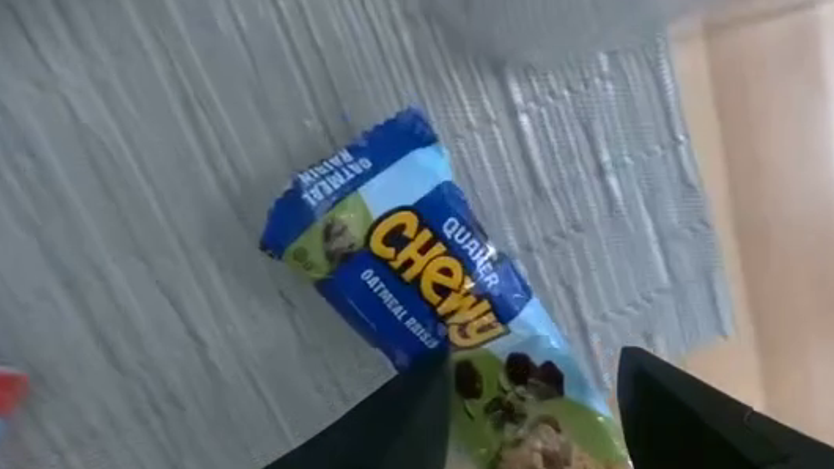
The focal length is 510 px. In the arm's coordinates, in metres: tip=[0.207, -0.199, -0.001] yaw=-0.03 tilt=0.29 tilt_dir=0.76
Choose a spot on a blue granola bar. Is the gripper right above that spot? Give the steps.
Blue granola bar: at (474, 345)
Spot straight below the gripper: (532, 367)
Gap right in the picture ≈ -0.012 m
Gap up in the picture ≈ 0.006 m
Picture right, in the arm's axes = (cos(yaw), sin(yaw)) = (cos(-0.03), sin(-0.03)) = (1.000, -0.030)
Picture up, in the arm's axes = (-sin(yaw), cos(yaw)) = (0.030, 1.000)
Move = gap right × picture right + gap up × picture up = -0.012 × (1.000, -0.030) + 0.006 × (0.030, 1.000) = (-0.012, 0.006) m
Goal = tip + move = (0.207, -0.199) + (-0.012, 0.006) = (0.195, -0.193) m
Distance to move = √((-0.012)² + 0.006²) = 0.013 m
Lined up (within 0.02 m)? 0.013 < 0.02, so yes
